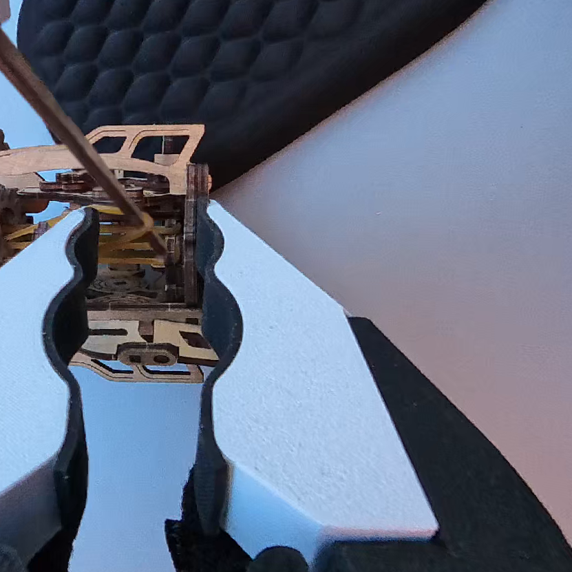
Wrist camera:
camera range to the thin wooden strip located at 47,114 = 103 mm
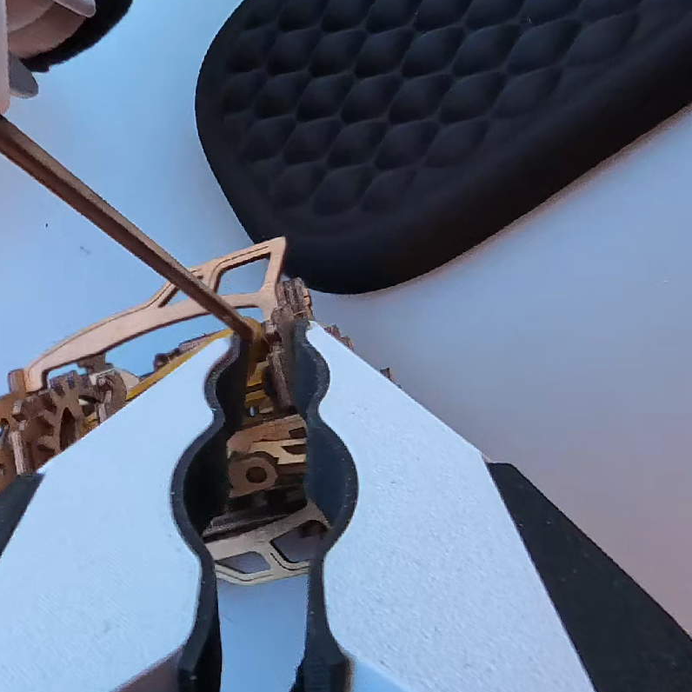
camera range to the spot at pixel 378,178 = 210 mm
